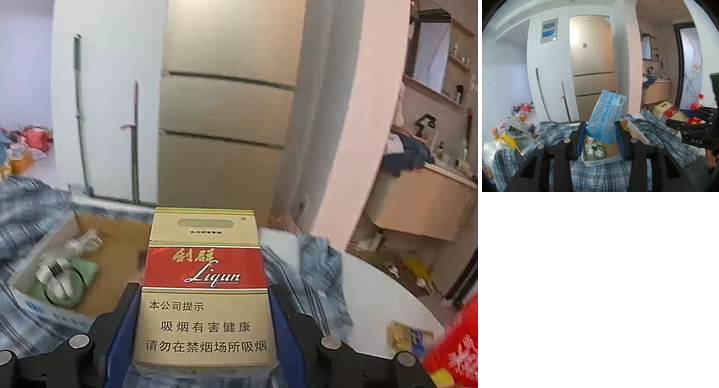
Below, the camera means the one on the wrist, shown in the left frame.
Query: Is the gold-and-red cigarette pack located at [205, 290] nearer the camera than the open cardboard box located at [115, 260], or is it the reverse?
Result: The gold-and-red cigarette pack is nearer the lens.
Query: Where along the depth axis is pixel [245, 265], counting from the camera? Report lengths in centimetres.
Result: Estimated at 12.2 cm.
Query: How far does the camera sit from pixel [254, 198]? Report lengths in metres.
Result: About 1.205 m.
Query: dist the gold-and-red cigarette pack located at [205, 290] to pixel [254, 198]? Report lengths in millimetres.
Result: Around 1099 mm, point to point.
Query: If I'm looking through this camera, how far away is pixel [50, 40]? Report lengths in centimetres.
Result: Approximately 245.3 cm.
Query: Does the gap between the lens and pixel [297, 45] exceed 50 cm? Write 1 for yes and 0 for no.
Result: 1
